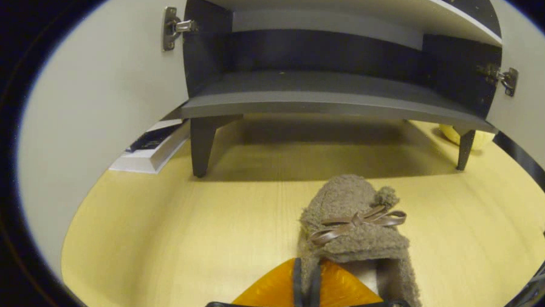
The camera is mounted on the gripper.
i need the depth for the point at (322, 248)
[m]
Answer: Roughly 0.11 m
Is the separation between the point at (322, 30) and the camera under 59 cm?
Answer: Yes
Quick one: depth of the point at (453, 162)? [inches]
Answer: Roughly 11 in
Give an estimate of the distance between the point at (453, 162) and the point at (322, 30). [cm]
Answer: Roughly 43 cm
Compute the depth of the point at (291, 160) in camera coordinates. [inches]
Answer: Roughly 12 in
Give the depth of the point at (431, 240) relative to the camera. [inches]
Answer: Roughly 6 in
